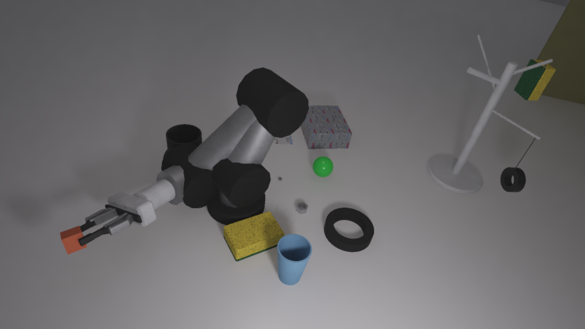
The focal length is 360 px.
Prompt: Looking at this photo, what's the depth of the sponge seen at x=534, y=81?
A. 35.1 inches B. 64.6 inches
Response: A

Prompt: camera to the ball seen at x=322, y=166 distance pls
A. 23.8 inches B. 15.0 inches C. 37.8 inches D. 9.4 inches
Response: C

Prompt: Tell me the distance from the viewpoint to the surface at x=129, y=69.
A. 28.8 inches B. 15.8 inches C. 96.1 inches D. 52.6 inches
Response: D

